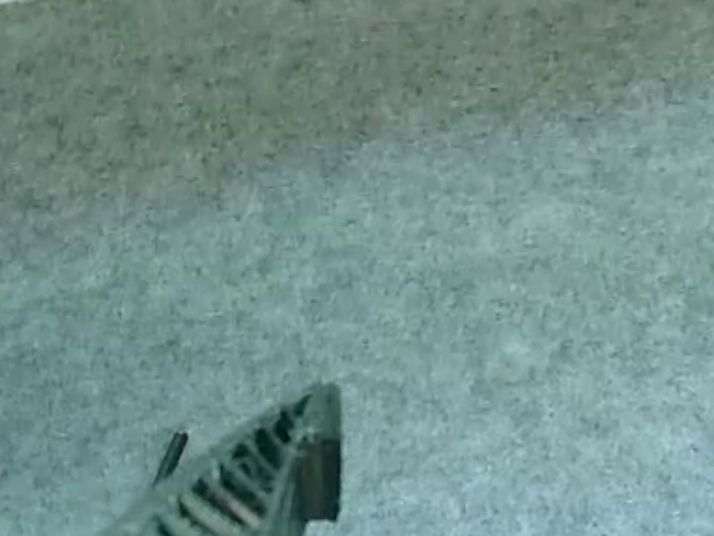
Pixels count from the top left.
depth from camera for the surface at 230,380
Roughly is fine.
312 mm

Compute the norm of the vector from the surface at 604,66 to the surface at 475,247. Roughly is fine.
108 mm

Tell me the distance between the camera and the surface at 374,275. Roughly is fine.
328 mm

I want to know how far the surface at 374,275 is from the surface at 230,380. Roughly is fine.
67 mm

